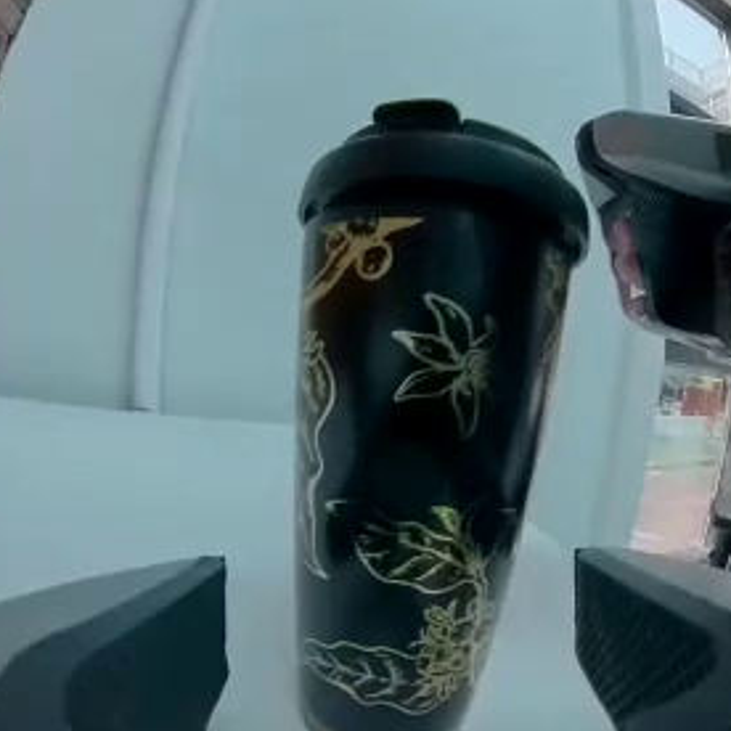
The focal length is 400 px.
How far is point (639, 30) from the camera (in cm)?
69.8
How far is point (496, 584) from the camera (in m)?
0.111
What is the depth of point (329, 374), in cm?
10.3
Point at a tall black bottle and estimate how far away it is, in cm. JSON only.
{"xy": [430, 467], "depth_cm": 9.6}
